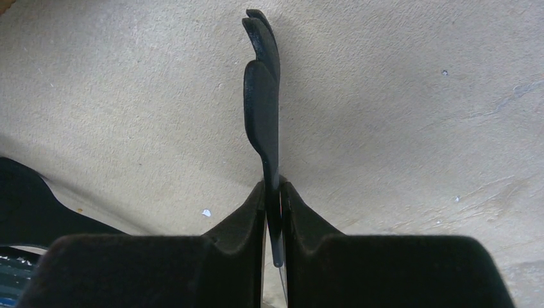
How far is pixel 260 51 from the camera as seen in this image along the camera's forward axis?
100 mm

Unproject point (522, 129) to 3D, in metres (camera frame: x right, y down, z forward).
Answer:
(0.115, -0.013, 0.128)

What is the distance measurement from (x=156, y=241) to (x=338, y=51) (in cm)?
9.8

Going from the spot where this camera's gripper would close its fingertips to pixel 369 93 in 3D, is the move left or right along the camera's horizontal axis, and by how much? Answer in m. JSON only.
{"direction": "right", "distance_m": 0.041}

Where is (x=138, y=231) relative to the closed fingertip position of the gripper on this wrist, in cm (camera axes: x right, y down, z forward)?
(-8.6, 3.0, 2.4)

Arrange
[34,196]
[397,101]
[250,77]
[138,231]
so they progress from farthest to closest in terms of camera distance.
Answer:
[138,231] > [34,196] > [397,101] > [250,77]

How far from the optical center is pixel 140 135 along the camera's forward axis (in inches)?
5.17

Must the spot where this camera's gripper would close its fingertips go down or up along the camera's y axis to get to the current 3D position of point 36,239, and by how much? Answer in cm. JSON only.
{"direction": "down", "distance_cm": 2.4}

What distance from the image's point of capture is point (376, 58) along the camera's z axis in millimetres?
110

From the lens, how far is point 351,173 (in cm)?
14.5

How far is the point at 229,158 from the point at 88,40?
7.5cm

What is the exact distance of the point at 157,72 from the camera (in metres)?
0.113

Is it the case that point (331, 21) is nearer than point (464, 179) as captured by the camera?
Yes

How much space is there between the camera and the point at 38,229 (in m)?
0.137

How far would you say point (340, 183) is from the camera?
0.488ft

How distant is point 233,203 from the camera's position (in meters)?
0.158

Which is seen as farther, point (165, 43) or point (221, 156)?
point (221, 156)

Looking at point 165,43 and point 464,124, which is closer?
point 165,43

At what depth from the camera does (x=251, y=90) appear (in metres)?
0.099

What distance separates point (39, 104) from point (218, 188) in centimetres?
8.9

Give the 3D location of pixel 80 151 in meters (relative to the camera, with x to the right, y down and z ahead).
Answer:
(-0.098, -0.003, 0.137)

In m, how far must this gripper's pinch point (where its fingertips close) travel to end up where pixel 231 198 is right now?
0.026

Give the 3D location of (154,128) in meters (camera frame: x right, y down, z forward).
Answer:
(-0.057, -0.014, 0.129)

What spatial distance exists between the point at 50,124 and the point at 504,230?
26.0 centimetres

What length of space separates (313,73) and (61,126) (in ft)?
0.390

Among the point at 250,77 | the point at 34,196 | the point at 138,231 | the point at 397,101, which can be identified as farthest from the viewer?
the point at 138,231

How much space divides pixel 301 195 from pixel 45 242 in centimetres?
13.2
